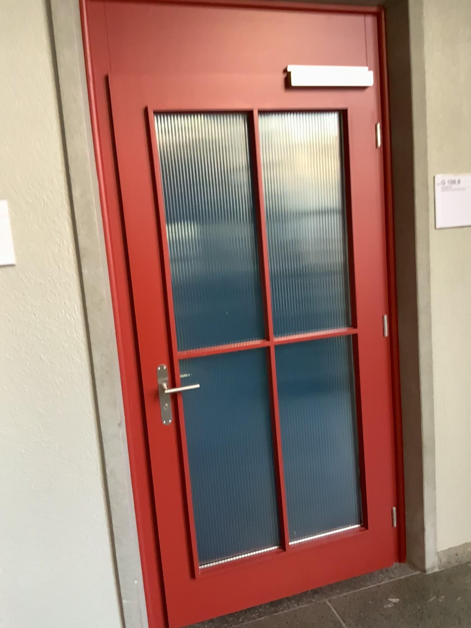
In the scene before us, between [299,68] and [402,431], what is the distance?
156 centimetres

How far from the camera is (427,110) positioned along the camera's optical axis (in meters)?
2.10

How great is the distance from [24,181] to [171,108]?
57 centimetres

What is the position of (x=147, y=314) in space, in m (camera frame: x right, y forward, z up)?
(-0.33, 1.92, -0.01)

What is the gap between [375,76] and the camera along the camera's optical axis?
2115 mm

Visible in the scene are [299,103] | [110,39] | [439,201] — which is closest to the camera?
[110,39]

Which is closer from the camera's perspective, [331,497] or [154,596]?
[154,596]

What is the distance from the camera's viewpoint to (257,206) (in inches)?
79.2

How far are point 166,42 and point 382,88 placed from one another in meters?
0.88

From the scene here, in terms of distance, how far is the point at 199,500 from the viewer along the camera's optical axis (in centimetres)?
209

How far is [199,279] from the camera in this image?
1.99m

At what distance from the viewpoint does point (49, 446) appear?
181cm

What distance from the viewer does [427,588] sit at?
7.31 feet

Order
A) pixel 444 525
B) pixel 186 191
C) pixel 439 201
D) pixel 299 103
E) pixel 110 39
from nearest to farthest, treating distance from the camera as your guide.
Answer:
pixel 110 39
pixel 299 103
pixel 439 201
pixel 444 525
pixel 186 191

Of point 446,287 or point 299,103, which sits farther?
point 446,287

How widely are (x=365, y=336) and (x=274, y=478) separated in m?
0.70

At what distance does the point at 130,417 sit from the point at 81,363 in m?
0.30

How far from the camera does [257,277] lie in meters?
2.06

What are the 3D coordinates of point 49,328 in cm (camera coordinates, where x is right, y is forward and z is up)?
(-63, 177, -6)

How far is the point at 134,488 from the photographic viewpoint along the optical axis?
2.00 m

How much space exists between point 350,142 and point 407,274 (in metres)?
0.58

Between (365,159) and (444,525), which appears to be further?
(444,525)

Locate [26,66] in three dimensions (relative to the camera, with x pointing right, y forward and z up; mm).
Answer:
(-658, 1656, 772)
